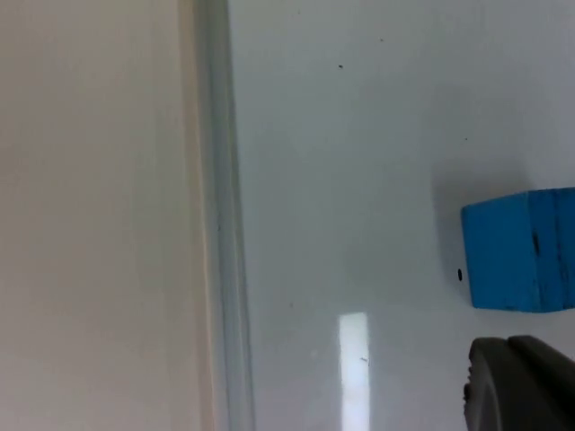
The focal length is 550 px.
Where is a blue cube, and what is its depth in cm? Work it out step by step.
Position in the image: (517, 235)
Opposite edges: (517, 193), (526, 311)
Size in the image = √((526 - 517)² + (311 - 193)²) = 118 px
Physical size ≈ 4.8 cm
Distance = focal length · physical size / size in the image = 550 · 4.8 / 118 = 22.4 cm
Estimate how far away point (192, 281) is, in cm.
24.0
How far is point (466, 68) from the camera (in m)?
0.287
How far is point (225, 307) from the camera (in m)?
0.242
